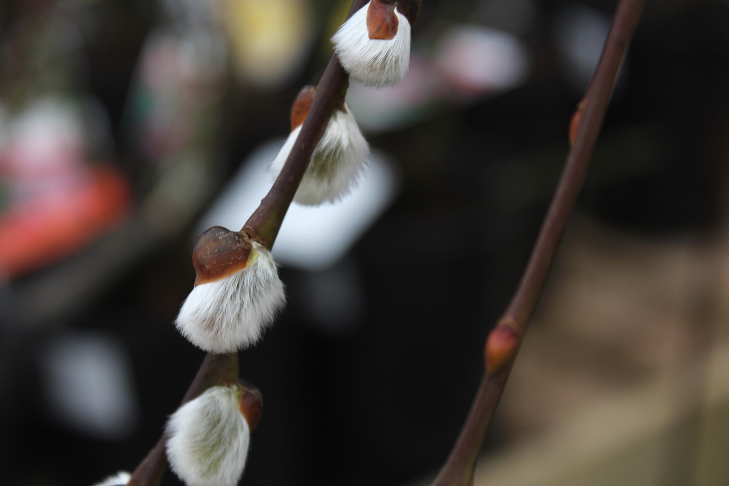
What is the distance between the camera and the brown bud scale @ (x=219, y=254)? Use cm. Round it. Return JSON.

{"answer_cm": 13}

How far away does the willow stem @ (x=197, y=386) sit from the point where this was shot? Use cm. Round it. Return JSON.

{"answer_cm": 14}

distance camera the small bud on branch @ (x=230, y=291)
Use cm. Round it. Return JSON.

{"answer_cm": 13}

For this image, determine the depth of point (x=212, y=266). Use cm. Round it. Return JSON.

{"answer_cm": 13}

If you measured straight from the brown bud scale @ (x=219, y=254) to the willow stem @ (x=197, y=386) with a ruler, what would you get? Use cm. Round it. Return JSON.

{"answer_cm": 2}

What's the distance from my viewpoint to point (x=222, y=276)? Use cm. Round it. Return JSON.

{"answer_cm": 13}

how far away is point (x=213, y=379) from the camera in this shot
Use cm. Round it. Return JSON.

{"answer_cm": 14}

Point (x=213, y=379) from point (x=333, y=172), distance? Use cm. Round it. Return JSON.

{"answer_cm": 3}

